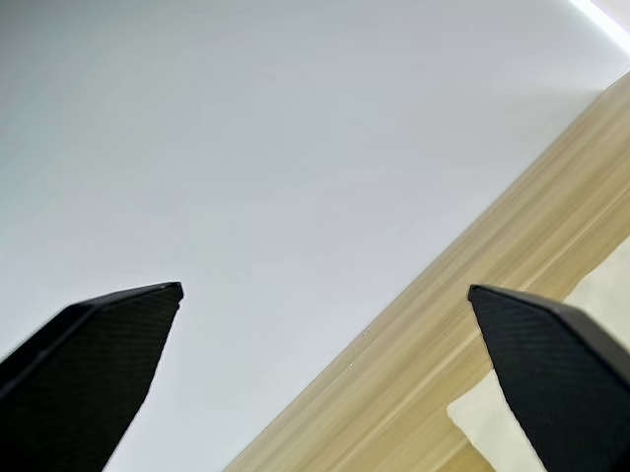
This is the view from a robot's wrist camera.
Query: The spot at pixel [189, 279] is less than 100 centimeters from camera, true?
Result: Yep.
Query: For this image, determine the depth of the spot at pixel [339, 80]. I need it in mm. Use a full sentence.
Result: The z-distance from the camera to the spot at pixel [339, 80] is 650 millimeters.
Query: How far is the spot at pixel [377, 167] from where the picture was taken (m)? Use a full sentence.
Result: Seen from the camera, the spot at pixel [377, 167] lies at a depth of 0.646 meters.
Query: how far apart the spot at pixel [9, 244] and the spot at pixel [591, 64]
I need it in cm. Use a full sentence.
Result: The spot at pixel [9, 244] and the spot at pixel [591, 64] sit about 126.4 centimeters from each other.
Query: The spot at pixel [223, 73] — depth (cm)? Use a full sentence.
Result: Looking through the camera, the spot at pixel [223, 73] is about 64.8 centimeters away.
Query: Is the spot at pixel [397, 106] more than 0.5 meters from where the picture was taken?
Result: Yep.
